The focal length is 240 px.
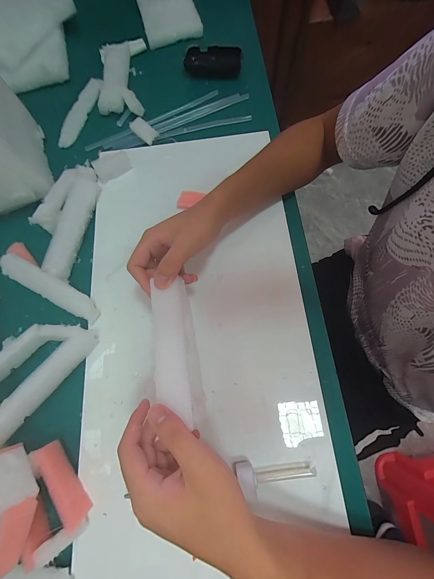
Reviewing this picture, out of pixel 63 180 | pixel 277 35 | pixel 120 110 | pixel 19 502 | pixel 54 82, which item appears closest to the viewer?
pixel 19 502

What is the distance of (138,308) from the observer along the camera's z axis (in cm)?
34.7

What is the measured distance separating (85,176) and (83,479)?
0.422 metres

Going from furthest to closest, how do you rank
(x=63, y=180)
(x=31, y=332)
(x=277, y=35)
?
(x=277, y=35), (x=63, y=180), (x=31, y=332)

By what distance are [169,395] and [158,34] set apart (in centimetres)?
87.8

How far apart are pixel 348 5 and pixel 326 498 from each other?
127.1 cm

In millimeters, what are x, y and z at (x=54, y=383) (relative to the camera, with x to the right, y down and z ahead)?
(-202, 116, 302)

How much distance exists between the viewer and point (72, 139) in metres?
0.452

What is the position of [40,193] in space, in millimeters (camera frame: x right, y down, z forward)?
(-292, -159, 402)

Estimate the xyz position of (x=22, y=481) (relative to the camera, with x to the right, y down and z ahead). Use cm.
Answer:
(-19.5, 19.2, 24.3)

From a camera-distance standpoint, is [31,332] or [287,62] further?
[287,62]

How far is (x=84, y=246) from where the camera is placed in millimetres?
385

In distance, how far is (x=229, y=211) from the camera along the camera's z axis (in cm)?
30.8

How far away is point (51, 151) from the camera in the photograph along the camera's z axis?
446 millimetres

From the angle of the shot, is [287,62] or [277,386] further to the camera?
[287,62]

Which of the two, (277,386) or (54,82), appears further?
(54,82)

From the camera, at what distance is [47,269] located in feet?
1.155

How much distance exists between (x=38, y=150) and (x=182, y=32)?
564 millimetres

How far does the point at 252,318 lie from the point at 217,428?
14.2 cm

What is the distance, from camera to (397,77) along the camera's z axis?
0.231 meters

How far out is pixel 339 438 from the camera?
29.1 centimetres

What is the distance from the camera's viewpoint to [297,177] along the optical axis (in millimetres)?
359

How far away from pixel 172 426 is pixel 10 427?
0.723 ft
